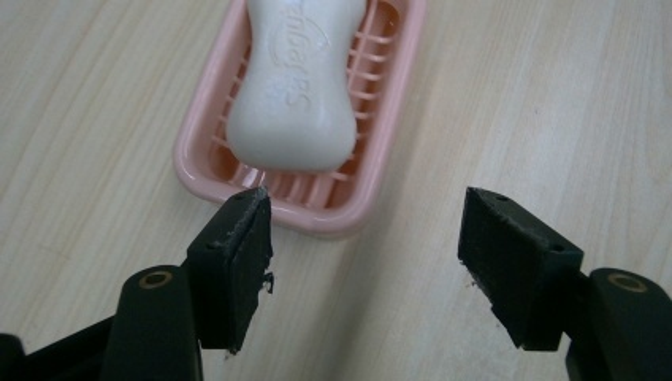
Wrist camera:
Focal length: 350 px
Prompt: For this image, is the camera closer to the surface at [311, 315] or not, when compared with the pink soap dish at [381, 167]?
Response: no

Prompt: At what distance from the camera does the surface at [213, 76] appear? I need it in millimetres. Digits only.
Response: 148

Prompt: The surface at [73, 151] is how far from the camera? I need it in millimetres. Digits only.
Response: 178

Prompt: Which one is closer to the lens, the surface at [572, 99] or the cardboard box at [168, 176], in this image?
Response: no cardboard box in this image

